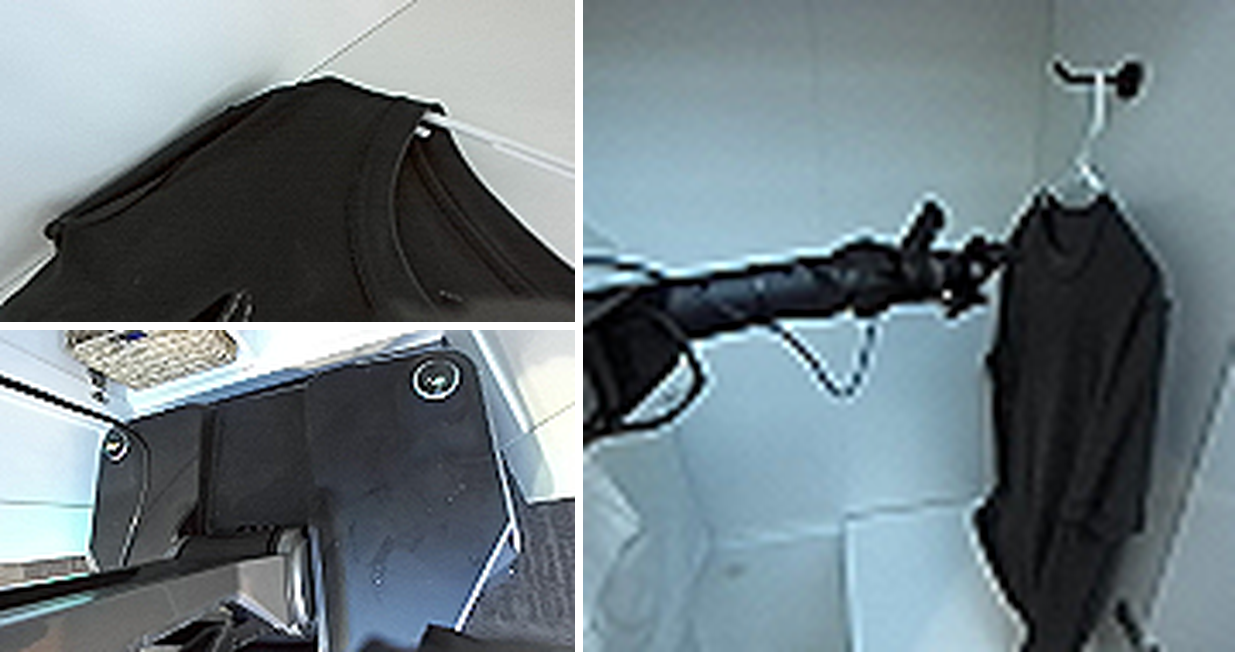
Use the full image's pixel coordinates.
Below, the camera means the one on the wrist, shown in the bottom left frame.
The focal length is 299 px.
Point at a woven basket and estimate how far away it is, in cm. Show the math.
Position in the image: (152, 352)
Edges: (80, 360), (234, 360)
Span in pixels = 234 - 80 = 154 px
Physical span ≈ 32.5 cm
Distance from the camera = focal length × physical span / span in pixels = 299 × 32.5 / 154 = 63.1 cm
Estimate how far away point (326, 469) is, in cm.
42.0
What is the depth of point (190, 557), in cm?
36.0
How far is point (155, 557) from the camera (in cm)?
47.9
